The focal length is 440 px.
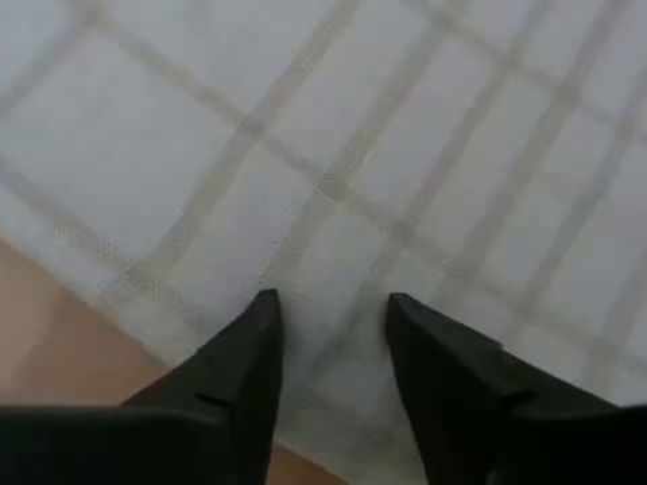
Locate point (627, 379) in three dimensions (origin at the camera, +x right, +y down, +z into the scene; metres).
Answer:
(0.079, 0.036, 0.118)

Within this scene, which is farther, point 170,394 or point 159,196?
point 159,196

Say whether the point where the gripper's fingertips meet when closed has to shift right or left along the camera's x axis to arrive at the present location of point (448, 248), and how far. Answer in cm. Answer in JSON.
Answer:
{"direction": "right", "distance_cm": 3.0}

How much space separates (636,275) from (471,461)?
8.8 cm

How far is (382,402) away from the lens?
0.359 feet

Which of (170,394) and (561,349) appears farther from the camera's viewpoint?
(561,349)

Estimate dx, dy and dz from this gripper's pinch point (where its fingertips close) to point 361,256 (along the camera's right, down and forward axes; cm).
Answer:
(0.7, -1.7, 0.5)

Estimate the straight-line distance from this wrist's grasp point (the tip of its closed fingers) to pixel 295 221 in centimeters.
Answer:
2.8

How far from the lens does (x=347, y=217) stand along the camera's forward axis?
11.6cm

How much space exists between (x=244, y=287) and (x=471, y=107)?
3.19 inches

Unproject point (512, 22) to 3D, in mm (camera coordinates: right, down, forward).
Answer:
(56, -65, 133)

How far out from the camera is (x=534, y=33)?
0.437 ft

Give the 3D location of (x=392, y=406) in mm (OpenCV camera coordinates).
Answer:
(17, 41, 110)

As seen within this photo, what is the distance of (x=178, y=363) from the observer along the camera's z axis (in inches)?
4.09

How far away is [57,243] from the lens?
105 millimetres

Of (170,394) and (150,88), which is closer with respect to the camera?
(170,394)

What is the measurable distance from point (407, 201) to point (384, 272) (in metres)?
0.020

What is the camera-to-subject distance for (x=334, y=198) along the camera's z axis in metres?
0.117

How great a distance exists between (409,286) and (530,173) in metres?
0.048

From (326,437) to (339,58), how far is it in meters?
0.101

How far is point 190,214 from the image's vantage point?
11.1cm

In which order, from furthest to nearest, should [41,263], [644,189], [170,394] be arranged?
[644,189]
[41,263]
[170,394]

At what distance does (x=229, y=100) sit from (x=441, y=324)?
0.261 feet

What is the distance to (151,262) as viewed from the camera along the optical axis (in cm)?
10.8

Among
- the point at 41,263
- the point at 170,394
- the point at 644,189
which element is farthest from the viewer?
the point at 644,189

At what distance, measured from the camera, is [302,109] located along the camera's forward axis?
0.120m

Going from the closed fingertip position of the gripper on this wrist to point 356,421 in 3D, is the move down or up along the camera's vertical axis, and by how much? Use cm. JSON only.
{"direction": "down", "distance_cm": 2.4}
